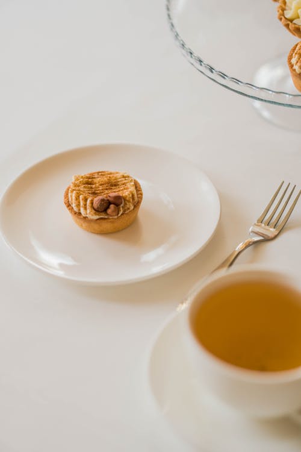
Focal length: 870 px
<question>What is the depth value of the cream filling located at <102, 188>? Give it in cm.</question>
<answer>78.5 cm.</answer>
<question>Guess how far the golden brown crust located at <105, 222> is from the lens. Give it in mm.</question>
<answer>759 mm.</answer>
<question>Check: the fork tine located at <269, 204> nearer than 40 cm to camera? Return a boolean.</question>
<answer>False</answer>
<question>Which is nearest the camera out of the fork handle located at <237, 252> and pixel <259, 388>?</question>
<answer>Pixel <259, 388>.</answer>
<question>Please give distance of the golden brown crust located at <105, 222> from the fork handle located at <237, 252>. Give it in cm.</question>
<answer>12.0 cm.</answer>
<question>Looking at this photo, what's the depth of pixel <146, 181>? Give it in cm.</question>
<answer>82.5 cm.</answer>
